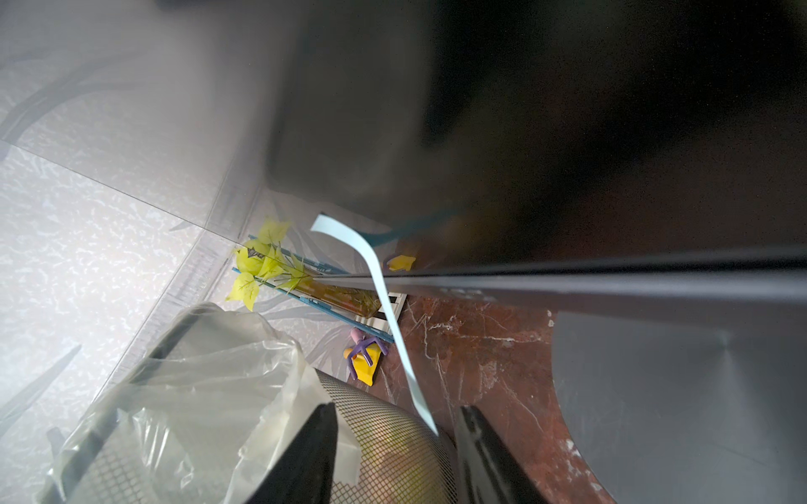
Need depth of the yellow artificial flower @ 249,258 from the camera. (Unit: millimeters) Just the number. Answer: 501
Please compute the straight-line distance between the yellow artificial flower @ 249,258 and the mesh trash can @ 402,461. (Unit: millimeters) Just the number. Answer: 409
